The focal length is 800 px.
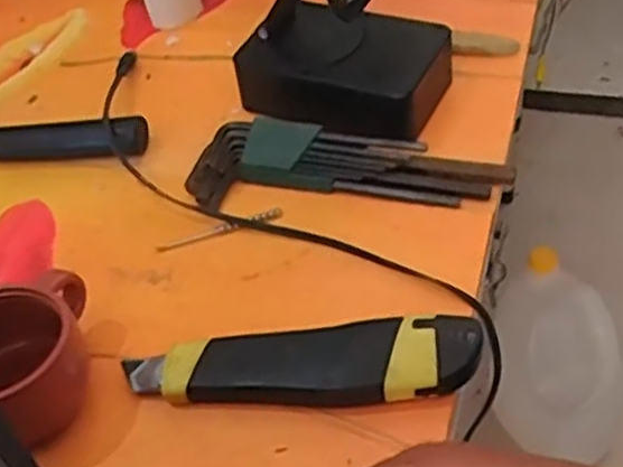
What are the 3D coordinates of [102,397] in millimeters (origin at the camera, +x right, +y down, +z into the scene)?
(-97, 76, 372)

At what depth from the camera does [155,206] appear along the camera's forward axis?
0.46 m

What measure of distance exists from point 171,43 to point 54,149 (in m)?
0.14

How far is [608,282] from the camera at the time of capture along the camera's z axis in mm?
1032

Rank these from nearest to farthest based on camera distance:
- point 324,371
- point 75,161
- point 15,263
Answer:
point 324,371 < point 15,263 < point 75,161

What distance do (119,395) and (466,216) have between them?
202 millimetres

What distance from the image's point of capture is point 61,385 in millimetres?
356

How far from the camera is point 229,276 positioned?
0.42 meters

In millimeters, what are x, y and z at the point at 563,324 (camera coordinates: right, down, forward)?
(238, 86, 746)

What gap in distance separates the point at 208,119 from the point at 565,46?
105.8 centimetres

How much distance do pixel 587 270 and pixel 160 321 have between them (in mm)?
773

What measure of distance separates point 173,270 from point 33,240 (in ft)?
0.29

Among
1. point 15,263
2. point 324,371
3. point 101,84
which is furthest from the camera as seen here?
point 101,84

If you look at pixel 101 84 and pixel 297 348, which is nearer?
pixel 297 348

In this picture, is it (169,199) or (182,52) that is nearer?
(169,199)

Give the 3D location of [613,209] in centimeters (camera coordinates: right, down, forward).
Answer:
(43.7, -3.4, 114.7)

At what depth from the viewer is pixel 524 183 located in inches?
45.49

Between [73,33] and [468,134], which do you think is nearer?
[468,134]

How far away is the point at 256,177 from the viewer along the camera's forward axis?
461 millimetres

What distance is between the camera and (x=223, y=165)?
1.517 ft

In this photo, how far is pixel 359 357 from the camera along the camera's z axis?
0.35m

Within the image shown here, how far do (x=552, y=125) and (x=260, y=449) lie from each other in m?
1.04

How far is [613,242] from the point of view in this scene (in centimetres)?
109.5
